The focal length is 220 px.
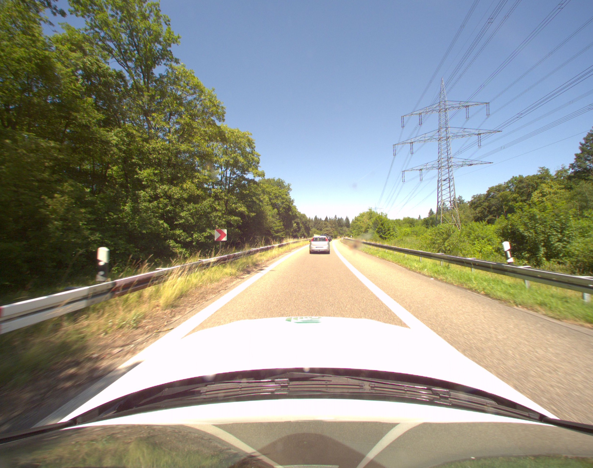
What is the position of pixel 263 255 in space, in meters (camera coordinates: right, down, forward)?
(-2.35, 1.41, 13.98)

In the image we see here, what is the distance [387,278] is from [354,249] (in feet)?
54.8

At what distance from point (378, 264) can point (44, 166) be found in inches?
546

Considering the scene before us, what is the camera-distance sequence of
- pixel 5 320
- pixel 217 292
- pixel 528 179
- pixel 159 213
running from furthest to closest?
pixel 528 179 > pixel 159 213 > pixel 217 292 > pixel 5 320

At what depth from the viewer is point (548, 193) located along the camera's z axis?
50.4 m

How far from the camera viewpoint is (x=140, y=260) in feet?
40.1

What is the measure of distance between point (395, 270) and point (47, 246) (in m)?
12.7

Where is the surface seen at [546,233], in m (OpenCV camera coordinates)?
(13.08, 0.05, 11.78)

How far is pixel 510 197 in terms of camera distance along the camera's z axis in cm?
7020

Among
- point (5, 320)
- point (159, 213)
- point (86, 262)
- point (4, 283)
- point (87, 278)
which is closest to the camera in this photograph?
point (5, 320)

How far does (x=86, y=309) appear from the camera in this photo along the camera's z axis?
3333 millimetres

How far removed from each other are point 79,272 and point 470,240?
25.2 metres

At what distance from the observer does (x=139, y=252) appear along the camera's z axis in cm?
1209

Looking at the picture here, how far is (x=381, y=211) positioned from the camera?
68.0 metres

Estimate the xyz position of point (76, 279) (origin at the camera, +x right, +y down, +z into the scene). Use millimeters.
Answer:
(-8914, 1852, 8837)

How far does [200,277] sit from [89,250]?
731 centimetres

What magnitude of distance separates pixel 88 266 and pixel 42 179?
4.48 meters

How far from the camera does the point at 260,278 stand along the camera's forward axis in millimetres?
7759

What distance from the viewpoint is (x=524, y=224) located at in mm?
12716

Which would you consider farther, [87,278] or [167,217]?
[167,217]

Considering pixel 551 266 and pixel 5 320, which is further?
pixel 551 266

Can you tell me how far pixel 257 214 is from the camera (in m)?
29.1

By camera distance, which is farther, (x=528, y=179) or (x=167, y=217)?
(x=528, y=179)
